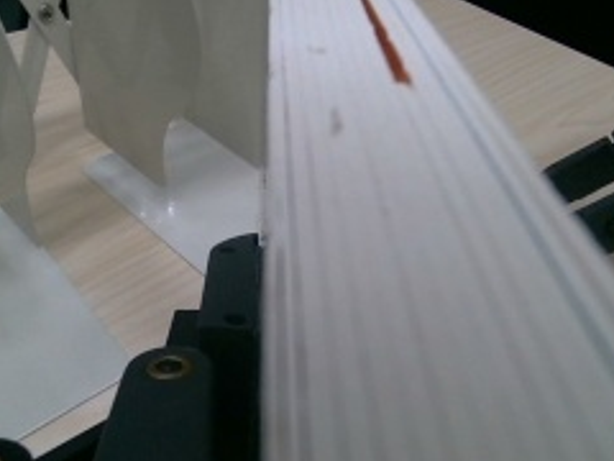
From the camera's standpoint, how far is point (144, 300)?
0.27 m

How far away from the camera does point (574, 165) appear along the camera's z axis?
1.045 ft

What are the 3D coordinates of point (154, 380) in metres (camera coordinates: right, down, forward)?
(-0.022, 0.021, 0.077)

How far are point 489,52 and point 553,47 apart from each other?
2.93 inches

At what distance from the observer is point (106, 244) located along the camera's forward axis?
292mm

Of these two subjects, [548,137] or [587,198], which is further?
[548,137]

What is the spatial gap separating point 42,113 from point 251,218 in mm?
179

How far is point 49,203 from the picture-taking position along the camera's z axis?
0.31 metres

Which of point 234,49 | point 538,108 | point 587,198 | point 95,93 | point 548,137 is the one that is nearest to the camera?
point 95,93

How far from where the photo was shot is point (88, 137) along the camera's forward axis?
0.36m

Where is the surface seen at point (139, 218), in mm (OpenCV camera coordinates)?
(-96, -6, 309)

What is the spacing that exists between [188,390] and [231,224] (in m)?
0.24

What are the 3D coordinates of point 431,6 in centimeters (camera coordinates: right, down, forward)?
(12.7, -23.3, 60.5)

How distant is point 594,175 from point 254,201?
18.9 centimetres

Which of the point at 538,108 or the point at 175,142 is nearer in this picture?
the point at 175,142

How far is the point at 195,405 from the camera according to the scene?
0.238ft

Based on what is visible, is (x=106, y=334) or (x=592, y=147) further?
(x=592, y=147)

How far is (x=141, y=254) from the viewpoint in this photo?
29.0 centimetres

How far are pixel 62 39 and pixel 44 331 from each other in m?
0.16

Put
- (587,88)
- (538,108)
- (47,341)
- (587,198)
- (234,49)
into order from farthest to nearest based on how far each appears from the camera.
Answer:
(587,88)
(538,108)
(587,198)
(234,49)
(47,341)

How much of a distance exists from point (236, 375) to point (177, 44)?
0.604 ft

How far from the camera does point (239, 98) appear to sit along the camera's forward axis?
338 mm

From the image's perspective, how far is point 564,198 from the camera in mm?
325
